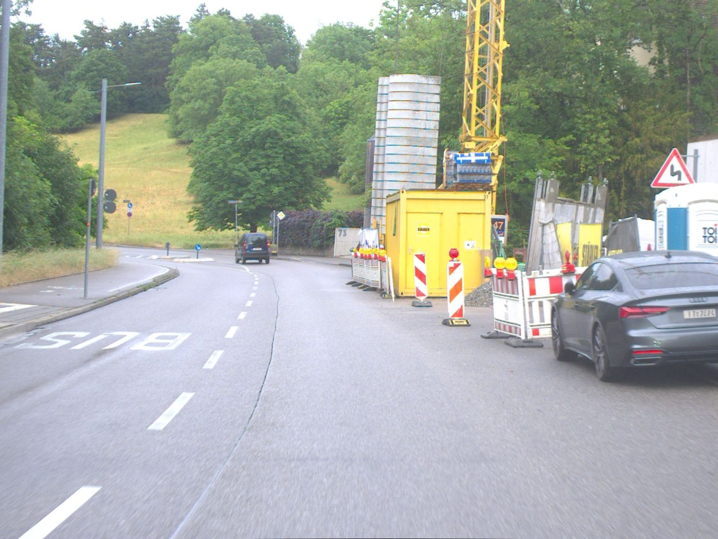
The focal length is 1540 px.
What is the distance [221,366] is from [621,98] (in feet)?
124

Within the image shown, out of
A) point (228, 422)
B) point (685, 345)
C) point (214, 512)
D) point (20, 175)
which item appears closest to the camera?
point (214, 512)

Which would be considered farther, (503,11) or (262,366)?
(503,11)

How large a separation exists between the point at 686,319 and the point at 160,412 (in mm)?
5580

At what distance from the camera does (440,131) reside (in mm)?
48517

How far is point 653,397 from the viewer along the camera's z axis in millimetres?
15802

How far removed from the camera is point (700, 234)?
24.2 meters

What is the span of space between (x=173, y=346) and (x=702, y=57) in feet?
124

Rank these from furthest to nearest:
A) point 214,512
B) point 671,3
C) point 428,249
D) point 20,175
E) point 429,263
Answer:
point 671,3, point 20,175, point 428,249, point 429,263, point 214,512

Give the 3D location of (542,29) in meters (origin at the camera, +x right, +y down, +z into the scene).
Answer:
(6.45, -8.35, 53.87)

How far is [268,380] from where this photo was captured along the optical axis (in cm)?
1687

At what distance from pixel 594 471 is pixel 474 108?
4803cm

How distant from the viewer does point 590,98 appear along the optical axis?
55078 mm

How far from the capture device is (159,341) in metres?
22.6

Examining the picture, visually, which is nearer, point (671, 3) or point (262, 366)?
point (262, 366)

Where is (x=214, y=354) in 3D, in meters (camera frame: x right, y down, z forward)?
(-1.89, 1.10, 20.09)

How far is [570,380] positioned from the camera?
55.9 ft

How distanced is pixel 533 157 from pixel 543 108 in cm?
714

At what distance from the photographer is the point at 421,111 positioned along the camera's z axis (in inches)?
1906

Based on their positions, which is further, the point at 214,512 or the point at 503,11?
the point at 503,11

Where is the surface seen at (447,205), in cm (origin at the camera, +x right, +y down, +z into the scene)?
(236, -170, 4094)

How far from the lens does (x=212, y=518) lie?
854 cm

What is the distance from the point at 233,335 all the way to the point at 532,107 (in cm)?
3167
